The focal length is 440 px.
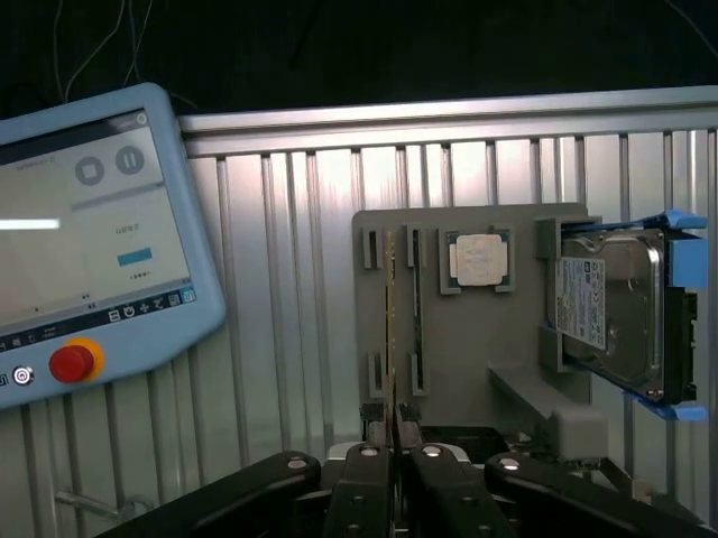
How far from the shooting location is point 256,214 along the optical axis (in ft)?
1.28

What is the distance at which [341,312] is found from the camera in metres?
0.40

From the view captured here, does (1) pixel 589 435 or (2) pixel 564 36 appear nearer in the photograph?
(1) pixel 589 435

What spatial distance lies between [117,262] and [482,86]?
1.07 meters

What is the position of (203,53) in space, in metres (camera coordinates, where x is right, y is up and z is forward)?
(-0.414, 0.595, 1.176)

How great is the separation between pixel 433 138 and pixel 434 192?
0.05 m

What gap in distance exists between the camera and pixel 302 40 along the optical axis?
3.787 ft

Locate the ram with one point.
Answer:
[390,326]

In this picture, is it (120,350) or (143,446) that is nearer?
(120,350)

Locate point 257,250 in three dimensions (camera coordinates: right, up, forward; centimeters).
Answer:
(-8.9, 2.1, 39.2)

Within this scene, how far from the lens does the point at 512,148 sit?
390mm

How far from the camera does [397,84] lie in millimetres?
1159

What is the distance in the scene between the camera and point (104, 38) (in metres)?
1.22

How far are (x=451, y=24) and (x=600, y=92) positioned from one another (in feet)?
2.99

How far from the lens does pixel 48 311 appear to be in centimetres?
36.2

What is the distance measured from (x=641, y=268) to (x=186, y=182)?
0.33 m

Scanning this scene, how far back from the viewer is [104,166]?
360 mm

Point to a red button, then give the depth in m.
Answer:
[73,360], 0.339 m
